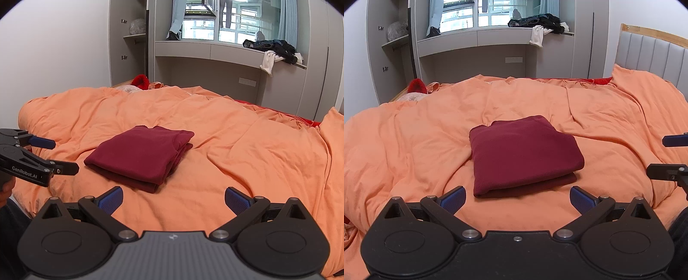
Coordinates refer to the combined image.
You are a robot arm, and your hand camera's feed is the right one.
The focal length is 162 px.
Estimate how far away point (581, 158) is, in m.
0.29
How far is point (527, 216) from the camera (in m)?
0.24
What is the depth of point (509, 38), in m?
1.47
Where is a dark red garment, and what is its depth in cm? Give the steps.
Location: (524, 155)
Edge pixels: (473, 163), (578, 149)
Apparent span = sqrt((578 - 473)**2 + (163 - 149)**2) = 106 px
Physical span ~ 20.4 cm
Depth = focal length * physical span / apparent span = 162 * 20.4 / 106 = 31.2 cm
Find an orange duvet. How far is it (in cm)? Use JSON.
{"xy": [419, 133], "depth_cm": 43.1}
